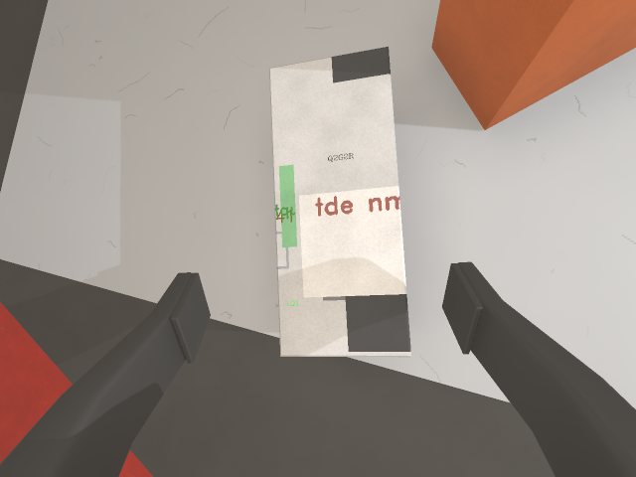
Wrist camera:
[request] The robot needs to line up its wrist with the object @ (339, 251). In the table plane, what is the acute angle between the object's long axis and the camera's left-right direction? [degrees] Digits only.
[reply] 87
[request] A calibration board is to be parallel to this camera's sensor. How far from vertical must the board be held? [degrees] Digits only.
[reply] 77
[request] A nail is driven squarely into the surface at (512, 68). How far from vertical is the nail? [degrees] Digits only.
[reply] 90
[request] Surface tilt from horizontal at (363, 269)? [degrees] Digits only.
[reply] 0
